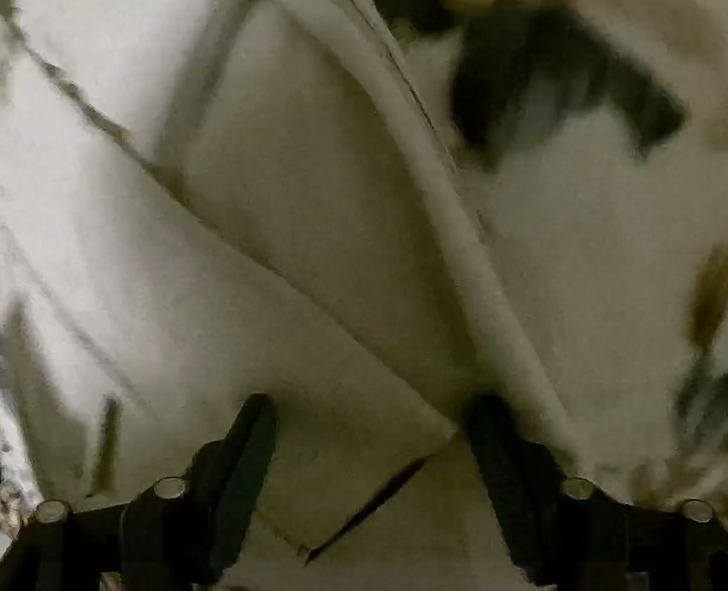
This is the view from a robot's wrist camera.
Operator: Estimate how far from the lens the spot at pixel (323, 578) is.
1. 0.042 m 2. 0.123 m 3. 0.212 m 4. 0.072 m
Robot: 2. 0.123 m
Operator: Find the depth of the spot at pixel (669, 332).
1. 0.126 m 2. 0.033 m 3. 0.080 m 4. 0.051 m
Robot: 3. 0.080 m
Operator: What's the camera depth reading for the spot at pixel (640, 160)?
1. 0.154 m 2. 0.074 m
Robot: 2. 0.074 m
